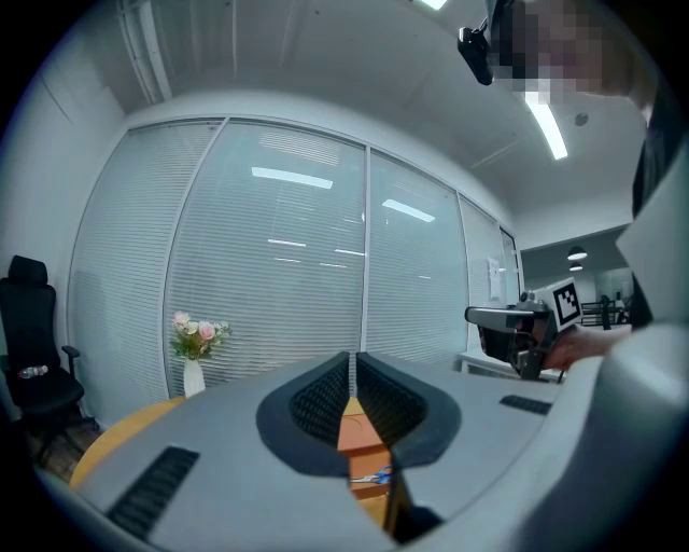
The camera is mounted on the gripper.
Pixel x=426, y=341 sits 1033 millimetres from the camera.
From the viewpoint of this photo, pixel x=325, y=304 is 846 millimetres away.
Of the pair pixel x=279, y=196 and pixel x=450, y=147, the one farther out is pixel x=450, y=147.
Checking pixel x=388, y=232 against pixel x=244, y=222, the farther from the camera turns out to be pixel x=388, y=232.
The range from the camera to pixel x=211, y=217 is 685 millimetres.
